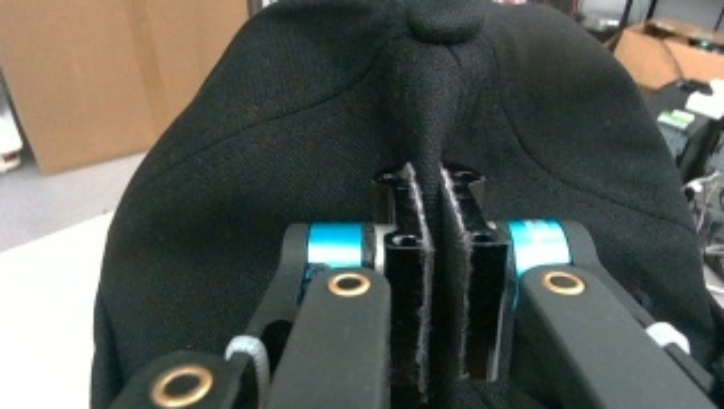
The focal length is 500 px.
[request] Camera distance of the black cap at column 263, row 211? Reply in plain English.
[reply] The black cap at column 263, row 211 lies at roughly 11.3 centimeters from the camera.
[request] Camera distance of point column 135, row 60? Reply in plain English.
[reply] Point column 135, row 60 lies at roughly 153.6 centimeters from the camera.
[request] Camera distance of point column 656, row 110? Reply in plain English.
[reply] Point column 656, row 110 lies at roughly 127.8 centimeters from the camera.
